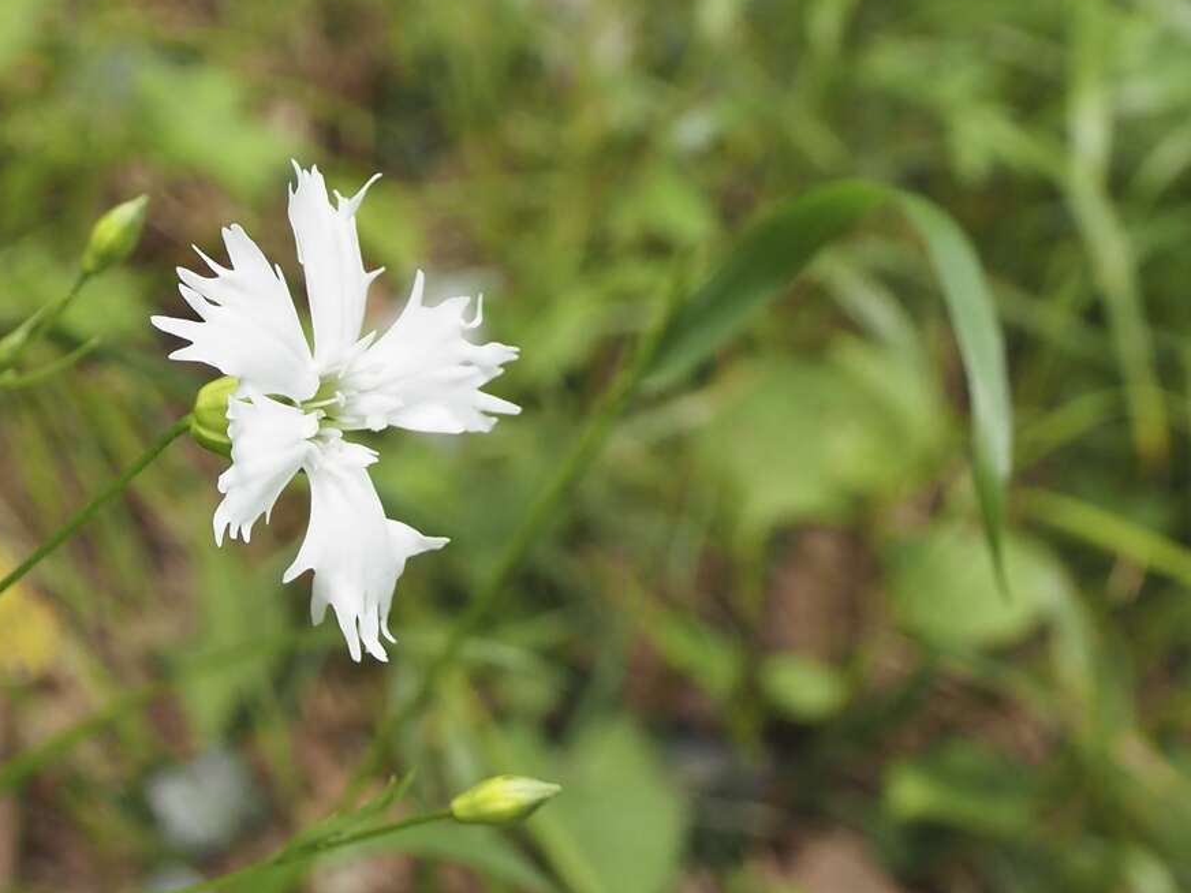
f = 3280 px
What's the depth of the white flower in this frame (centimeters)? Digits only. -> 22.5
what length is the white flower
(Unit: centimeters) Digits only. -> 3.3
